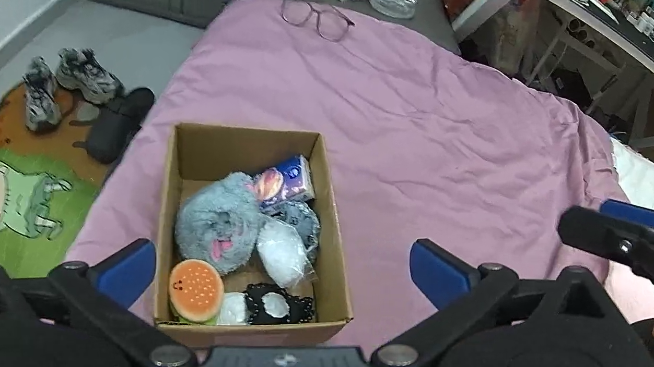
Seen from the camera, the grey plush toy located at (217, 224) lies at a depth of 36.2 cm.
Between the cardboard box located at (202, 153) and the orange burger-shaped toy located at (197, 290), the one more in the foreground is the orange burger-shaped toy.
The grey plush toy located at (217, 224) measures 8.5 cm across.
